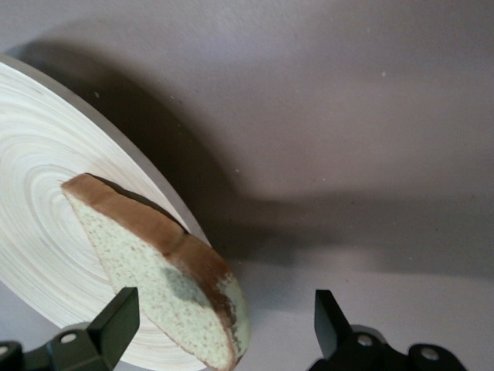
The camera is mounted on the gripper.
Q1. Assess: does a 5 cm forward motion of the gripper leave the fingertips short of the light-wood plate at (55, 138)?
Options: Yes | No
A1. No

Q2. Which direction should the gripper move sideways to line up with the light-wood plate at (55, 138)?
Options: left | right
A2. left

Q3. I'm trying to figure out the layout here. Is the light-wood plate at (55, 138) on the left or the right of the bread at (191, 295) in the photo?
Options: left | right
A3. left

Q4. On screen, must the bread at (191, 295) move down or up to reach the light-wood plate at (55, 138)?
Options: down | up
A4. up

